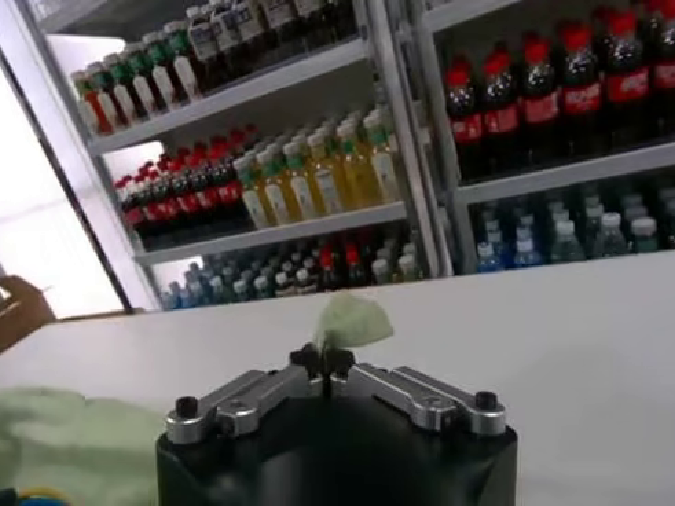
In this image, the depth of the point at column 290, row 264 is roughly 131.8 cm.
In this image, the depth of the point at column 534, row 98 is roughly 89.5 cm.
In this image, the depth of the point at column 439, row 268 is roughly 99.2 cm.
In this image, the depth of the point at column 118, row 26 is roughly 141.7 cm.
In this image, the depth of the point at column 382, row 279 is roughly 114.1 cm.
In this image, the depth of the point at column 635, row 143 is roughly 88.4 cm.
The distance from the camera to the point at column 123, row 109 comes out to 122.5 cm.
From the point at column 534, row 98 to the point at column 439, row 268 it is 37.8 cm.
